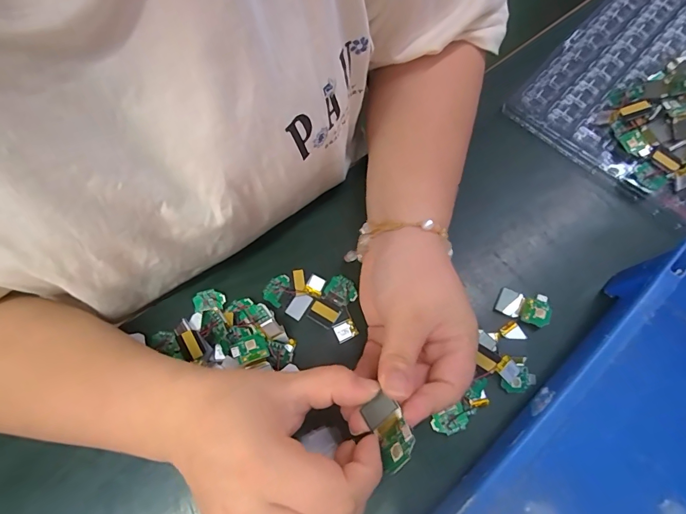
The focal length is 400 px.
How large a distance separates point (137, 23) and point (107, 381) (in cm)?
19.0

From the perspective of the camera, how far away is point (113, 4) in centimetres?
17.9

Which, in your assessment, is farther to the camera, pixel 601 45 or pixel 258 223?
pixel 601 45

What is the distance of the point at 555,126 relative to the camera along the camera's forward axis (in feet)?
1.206

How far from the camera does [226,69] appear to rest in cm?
19.4

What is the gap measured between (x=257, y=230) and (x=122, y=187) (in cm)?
10.3

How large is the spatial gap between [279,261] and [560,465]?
0.249 metres

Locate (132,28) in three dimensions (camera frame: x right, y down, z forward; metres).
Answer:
(-0.099, -0.107, 0.188)

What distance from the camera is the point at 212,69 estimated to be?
0.635ft

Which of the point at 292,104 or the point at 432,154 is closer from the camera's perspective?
the point at 292,104

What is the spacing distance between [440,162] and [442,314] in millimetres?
119

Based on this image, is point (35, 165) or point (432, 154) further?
point (432, 154)

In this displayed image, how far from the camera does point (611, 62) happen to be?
1.296ft

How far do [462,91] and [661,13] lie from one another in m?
0.277

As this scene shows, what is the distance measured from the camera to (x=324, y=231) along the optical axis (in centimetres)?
33.4

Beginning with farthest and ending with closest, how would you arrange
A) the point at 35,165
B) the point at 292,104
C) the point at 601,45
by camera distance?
the point at 601,45 → the point at 292,104 → the point at 35,165

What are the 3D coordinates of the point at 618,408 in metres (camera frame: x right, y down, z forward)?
(0.191, 0.105, 0.278)

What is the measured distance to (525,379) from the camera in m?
0.298

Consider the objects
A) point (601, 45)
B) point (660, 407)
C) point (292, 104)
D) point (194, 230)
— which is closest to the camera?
point (292, 104)

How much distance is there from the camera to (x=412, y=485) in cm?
27.8

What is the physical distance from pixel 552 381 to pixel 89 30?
1.148ft

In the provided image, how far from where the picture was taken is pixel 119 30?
7.36 inches

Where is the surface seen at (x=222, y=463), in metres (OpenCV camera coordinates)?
(-0.057, 0.097, 0.189)
